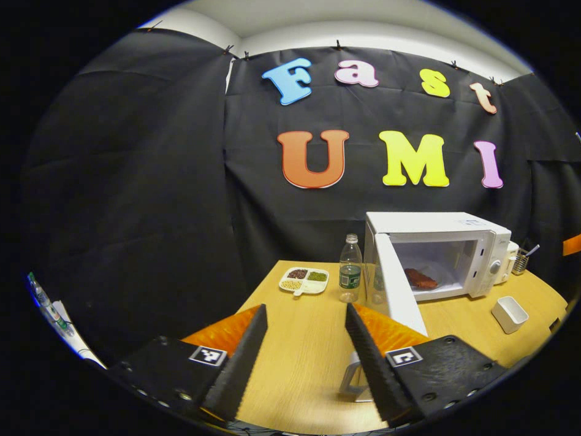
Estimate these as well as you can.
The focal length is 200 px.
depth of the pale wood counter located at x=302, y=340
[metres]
0.361 metres
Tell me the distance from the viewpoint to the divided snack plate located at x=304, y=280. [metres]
0.618 metres
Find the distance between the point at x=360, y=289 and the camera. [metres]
0.544 metres
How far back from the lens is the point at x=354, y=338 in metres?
0.103 metres
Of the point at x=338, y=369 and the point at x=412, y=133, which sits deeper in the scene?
the point at x=412, y=133
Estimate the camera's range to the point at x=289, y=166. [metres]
0.830 metres
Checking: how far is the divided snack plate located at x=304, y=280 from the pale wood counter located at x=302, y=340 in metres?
0.270 metres
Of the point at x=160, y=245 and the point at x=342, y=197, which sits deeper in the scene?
the point at x=342, y=197
